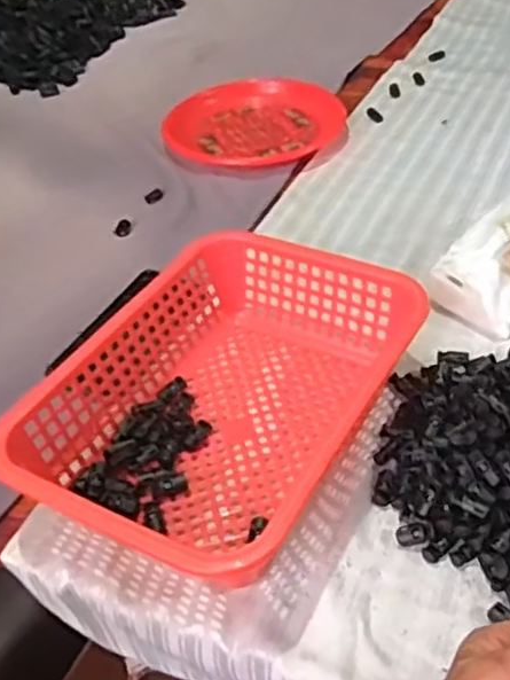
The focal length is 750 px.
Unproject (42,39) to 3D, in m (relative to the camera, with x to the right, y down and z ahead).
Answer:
(-0.303, -0.432, 1.122)

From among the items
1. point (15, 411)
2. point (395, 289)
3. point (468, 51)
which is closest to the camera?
point (15, 411)

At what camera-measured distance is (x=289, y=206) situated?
81.9 cm

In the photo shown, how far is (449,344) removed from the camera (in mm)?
642

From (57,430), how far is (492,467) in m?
0.31

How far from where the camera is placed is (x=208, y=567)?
0.45m

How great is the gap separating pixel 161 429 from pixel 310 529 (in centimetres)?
14.5

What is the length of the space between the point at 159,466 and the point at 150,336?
108 mm

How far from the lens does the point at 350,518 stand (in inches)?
20.77

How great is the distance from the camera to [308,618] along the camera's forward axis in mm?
483

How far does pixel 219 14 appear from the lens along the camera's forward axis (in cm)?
130.7

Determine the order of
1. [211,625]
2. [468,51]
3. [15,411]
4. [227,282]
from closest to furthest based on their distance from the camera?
[211,625], [15,411], [227,282], [468,51]

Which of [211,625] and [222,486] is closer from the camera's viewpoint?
[211,625]

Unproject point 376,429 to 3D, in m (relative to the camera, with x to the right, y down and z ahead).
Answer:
(0.095, 0.070, 0.579)

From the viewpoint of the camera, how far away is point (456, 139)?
0.89m

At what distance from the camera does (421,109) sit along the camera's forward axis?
3.117 ft

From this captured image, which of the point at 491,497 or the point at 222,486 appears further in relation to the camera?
the point at 222,486

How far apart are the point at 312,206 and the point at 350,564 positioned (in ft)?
1.42

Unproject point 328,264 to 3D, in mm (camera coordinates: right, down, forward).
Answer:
(61, -63, 624)

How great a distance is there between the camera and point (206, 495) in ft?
1.83

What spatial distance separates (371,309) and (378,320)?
0.036 ft

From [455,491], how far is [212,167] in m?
0.52

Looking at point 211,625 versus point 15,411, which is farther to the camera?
point 15,411
